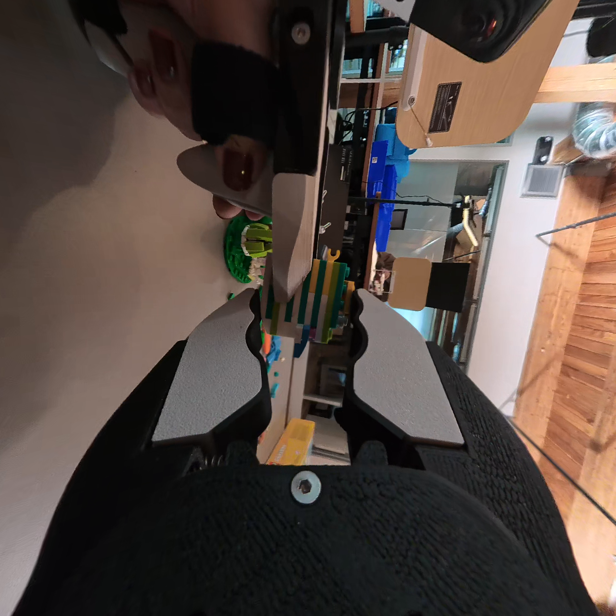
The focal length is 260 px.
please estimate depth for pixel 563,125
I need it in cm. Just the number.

312.6

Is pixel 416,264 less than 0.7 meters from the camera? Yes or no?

No

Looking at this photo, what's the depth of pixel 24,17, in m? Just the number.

0.095

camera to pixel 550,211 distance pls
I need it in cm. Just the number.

327.3

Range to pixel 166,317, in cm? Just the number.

18.5

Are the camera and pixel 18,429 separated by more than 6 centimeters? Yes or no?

Yes

